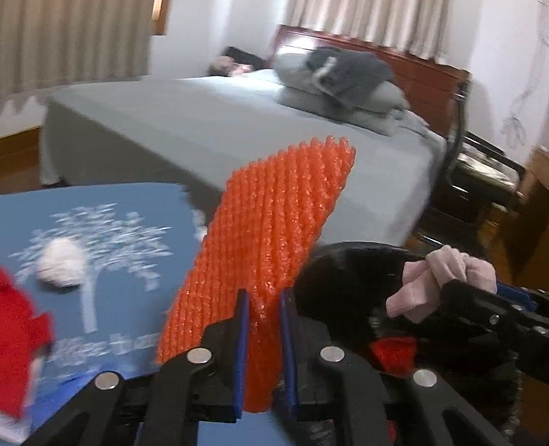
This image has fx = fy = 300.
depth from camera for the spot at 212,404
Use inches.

2.5 in

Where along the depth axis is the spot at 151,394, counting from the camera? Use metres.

0.059 m

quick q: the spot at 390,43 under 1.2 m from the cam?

no

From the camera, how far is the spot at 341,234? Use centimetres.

56.5 cm

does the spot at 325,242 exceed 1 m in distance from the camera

no

